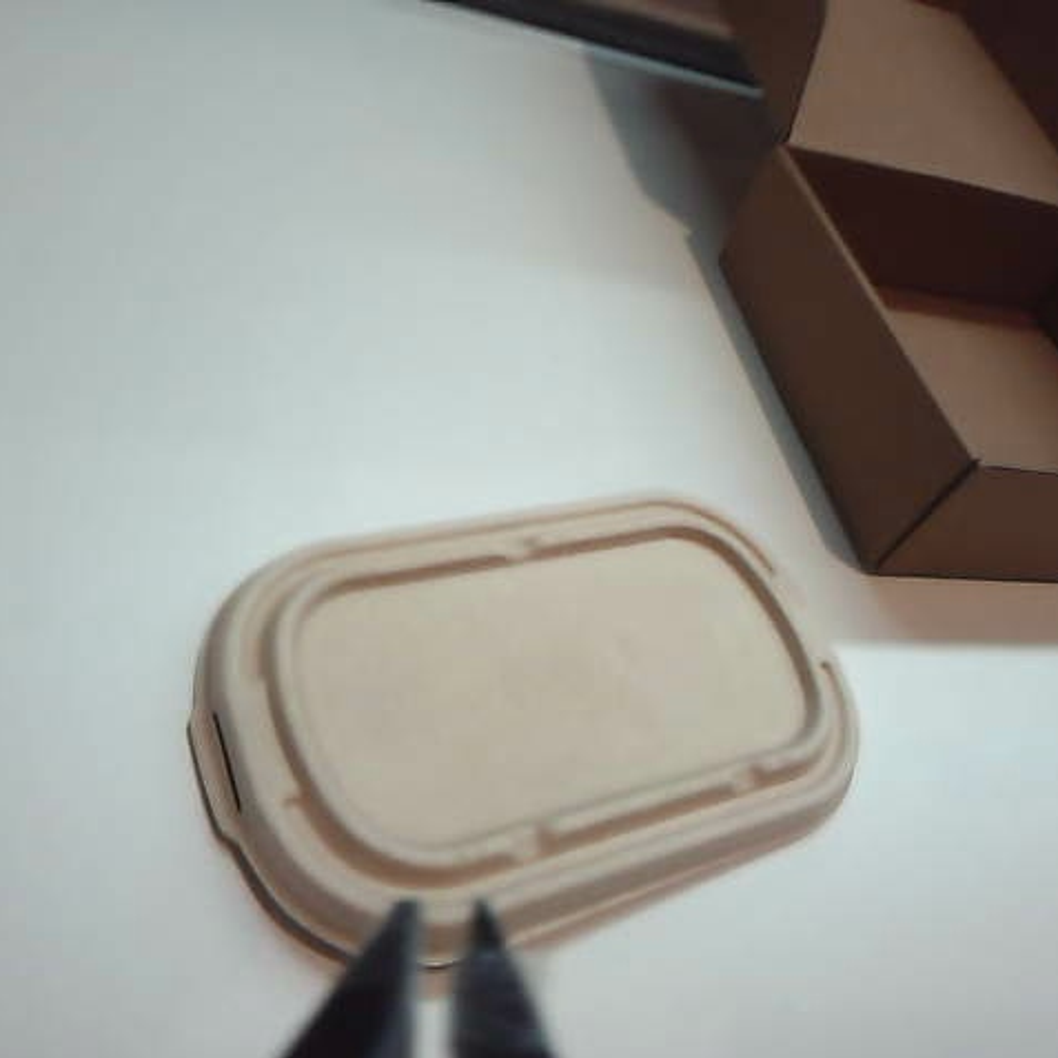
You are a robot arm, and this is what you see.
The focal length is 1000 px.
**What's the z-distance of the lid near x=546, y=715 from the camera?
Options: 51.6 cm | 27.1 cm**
27.1 cm

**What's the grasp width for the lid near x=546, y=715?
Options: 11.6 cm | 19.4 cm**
11.6 cm

